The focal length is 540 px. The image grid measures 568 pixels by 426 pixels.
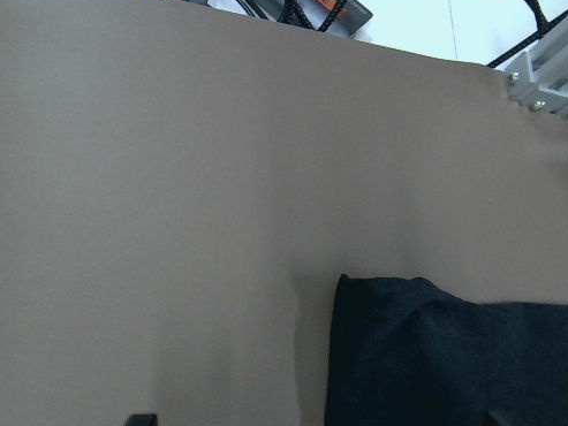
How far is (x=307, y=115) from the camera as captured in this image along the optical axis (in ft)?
0.990

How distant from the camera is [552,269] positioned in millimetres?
319

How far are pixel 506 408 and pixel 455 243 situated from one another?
0.294ft

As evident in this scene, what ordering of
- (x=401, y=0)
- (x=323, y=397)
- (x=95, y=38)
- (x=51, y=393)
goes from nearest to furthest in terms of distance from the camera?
1. (x=51, y=393)
2. (x=323, y=397)
3. (x=95, y=38)
4. (x=401, y=0)

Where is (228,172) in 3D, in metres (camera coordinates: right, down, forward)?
(-0.028, -0.021, 0.274)

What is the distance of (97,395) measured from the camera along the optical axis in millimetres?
215

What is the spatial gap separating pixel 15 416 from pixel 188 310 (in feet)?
0.259

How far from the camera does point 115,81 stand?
0.893 ft

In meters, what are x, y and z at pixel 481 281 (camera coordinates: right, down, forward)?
(0.110, 0.038, 0.300)

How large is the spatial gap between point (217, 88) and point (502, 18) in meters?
0.316

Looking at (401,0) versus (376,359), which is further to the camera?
(401,0)

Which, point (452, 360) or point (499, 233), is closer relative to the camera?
point (452, 360)

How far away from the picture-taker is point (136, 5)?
29.1 cm

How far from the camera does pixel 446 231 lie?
304mm

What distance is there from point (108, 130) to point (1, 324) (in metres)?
0.102

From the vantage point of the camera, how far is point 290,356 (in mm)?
248

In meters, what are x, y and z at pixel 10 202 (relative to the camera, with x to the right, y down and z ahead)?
(-0.121, -0.005, 0.236)

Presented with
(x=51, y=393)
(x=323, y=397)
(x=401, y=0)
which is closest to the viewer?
(x=51, y=393)

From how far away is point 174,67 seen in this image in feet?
0.937

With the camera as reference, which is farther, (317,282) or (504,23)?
(504,23)

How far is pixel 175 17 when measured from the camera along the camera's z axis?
11.66 inches

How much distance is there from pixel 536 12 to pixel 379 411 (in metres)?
0.298

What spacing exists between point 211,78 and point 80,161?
84 millimetres
